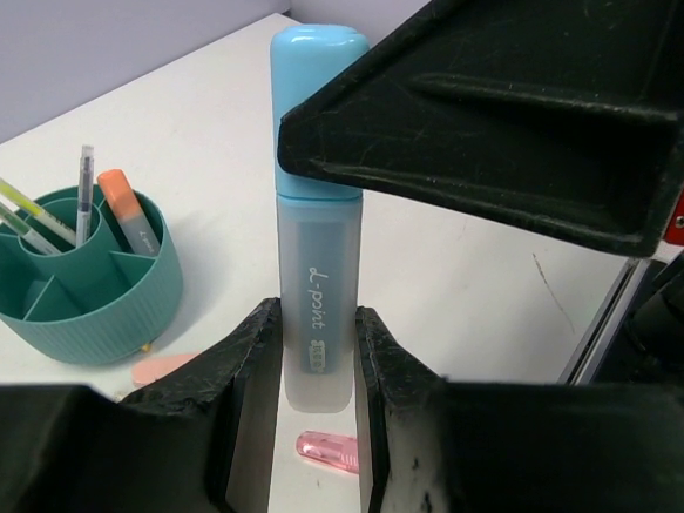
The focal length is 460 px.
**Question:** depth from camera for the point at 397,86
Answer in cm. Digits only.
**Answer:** 9.8

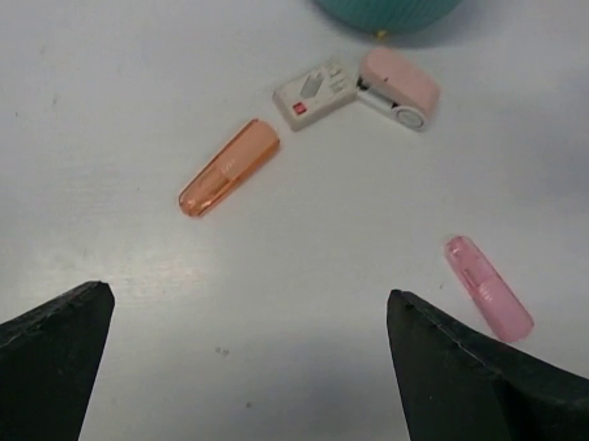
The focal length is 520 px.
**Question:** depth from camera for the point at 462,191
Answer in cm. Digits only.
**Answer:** 39.2

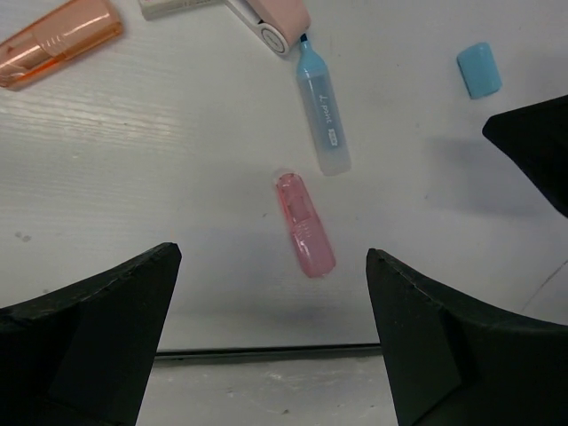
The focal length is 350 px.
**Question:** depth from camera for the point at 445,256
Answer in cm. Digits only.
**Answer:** 32.1

